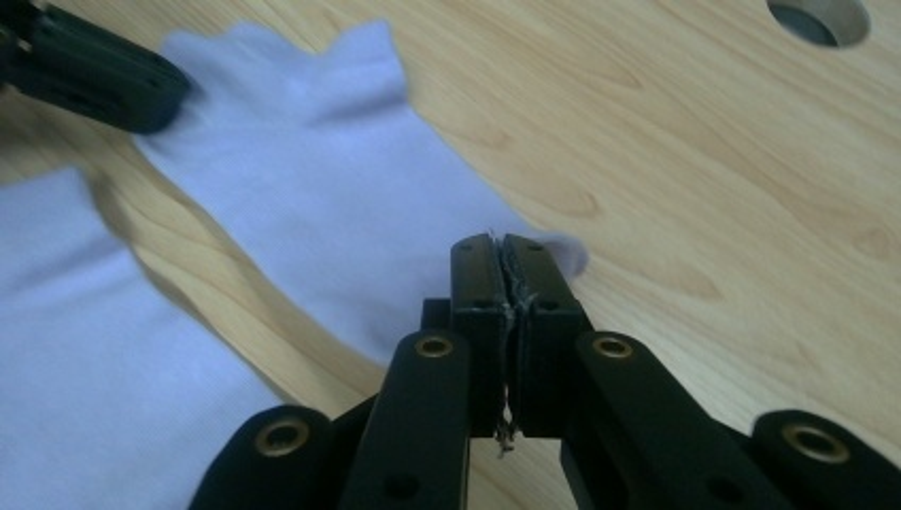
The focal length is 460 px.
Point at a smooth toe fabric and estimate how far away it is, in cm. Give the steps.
Pixel: (298, 147)
Edge pixels: (255, 259), (417, 116)
Apparent size = sqrt((417 - 255)^2 + (259 - 116)^2) = 216 px
True size ≈ 7.8 cm
Distance = focal length * true size / apparent size = 460 * 7.8 / 216 = 16.6 cm
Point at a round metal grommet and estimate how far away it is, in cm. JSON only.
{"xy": [817, 445], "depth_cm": 5.4}
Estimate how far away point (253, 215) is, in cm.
15.7
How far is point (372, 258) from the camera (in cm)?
15.5
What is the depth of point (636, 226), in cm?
16.8
